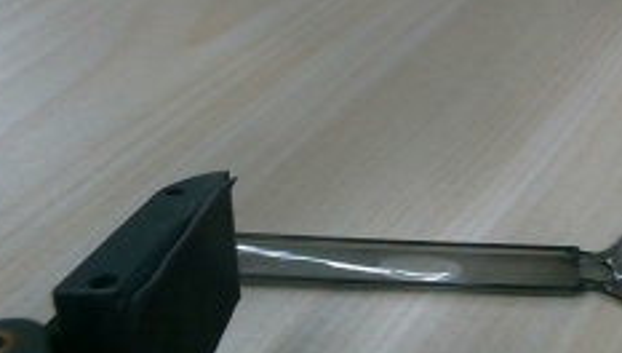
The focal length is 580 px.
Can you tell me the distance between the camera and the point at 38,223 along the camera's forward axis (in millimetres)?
152

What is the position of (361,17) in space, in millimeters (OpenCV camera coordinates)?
(16, -51, 183)

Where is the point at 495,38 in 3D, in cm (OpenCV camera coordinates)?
(5.8, -4.3, 17.4)

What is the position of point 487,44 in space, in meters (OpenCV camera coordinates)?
(0.055, -0.041, 0.173)

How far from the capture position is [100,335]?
0.067m

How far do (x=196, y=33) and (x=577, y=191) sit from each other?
0.122m

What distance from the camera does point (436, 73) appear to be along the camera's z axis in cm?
16.8

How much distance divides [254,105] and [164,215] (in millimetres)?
89

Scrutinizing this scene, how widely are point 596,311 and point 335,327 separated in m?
0.060

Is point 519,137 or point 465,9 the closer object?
point 519,137

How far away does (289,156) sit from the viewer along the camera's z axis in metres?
0.157

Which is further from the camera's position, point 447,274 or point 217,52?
point 217,52

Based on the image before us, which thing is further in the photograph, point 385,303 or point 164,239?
point 385,303

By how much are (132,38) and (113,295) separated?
0.136m

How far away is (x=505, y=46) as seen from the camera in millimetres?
172

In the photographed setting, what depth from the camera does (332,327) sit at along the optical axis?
13.1cm

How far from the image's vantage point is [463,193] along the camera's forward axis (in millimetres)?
146

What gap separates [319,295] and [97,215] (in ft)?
0.195

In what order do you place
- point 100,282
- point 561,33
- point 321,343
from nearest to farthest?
1. point 100,282
2. point 321,343
3. point 561,33

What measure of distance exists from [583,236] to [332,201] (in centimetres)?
6.3

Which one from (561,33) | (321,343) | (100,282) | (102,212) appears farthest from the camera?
(561,33)

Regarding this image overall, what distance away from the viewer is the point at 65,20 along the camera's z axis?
193 mm

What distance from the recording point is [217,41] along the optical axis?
0.182 m
